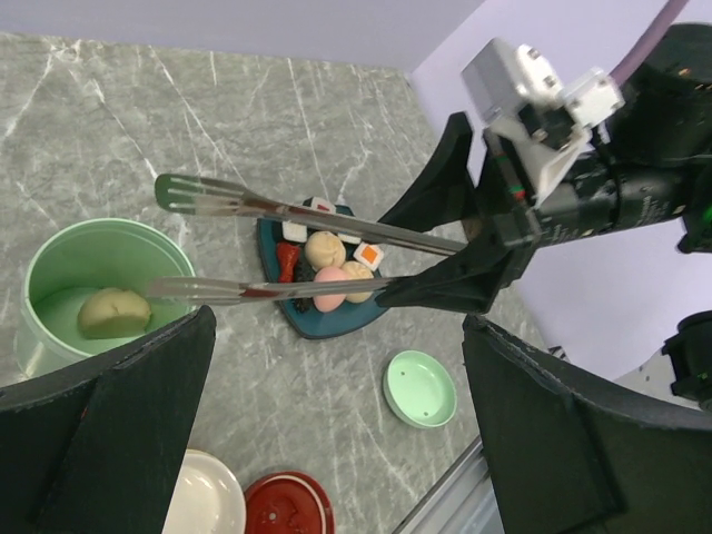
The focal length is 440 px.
From where this photo was taken, how far away is pixel (461, 59)? A rough figure will do.
=> 0.93 m.
How far away from the viewer does pixel (97, 164) sit? A rough figure will do.
=> 0.48 m.
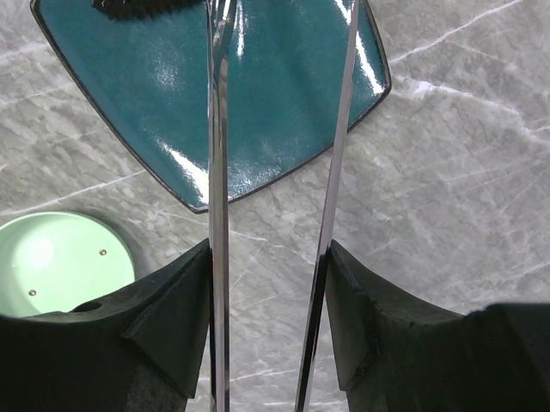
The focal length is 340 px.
From where this photo was taken, how far away is pixel (423, 120)? A rough figure will do.
=> 0.26 m.
How far away from the viewer does pixel (296, 146) sit? A rough figure will do.
=> 0.24 m.
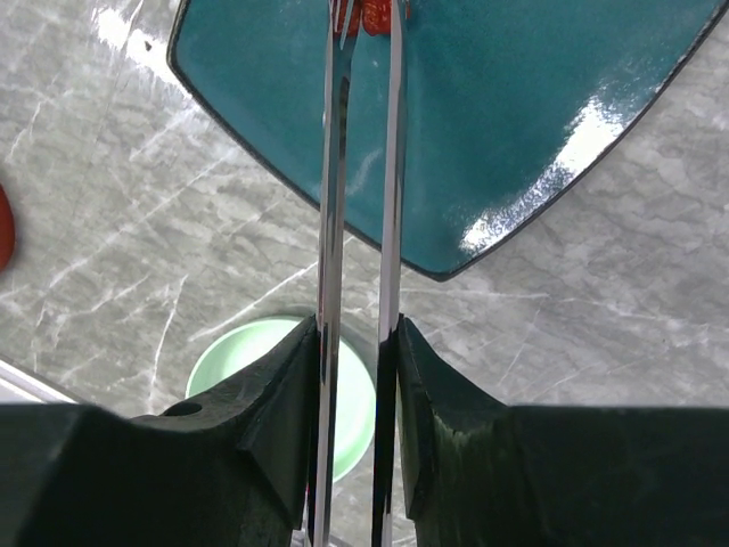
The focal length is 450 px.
From where this photo was taken, how far away is pixel (227, 173)? A rough figure will do.
=> 0.24 m.
How far away from the viewer does pixel (427, 84) sit? A rough figure will do.
=> 0.20 m.
